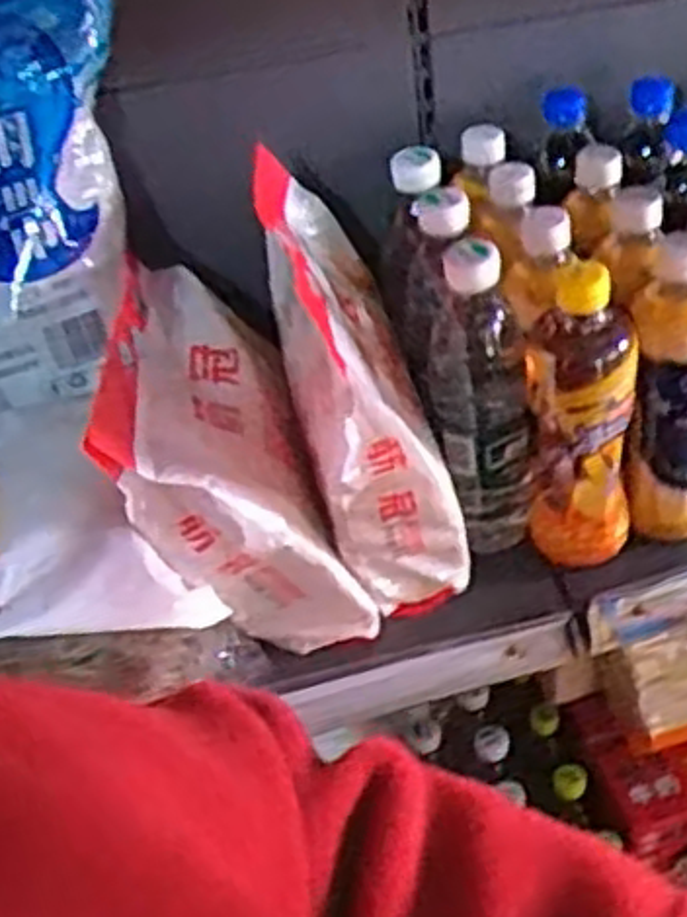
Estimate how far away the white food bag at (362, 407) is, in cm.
72.1
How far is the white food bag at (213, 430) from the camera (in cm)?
71.9
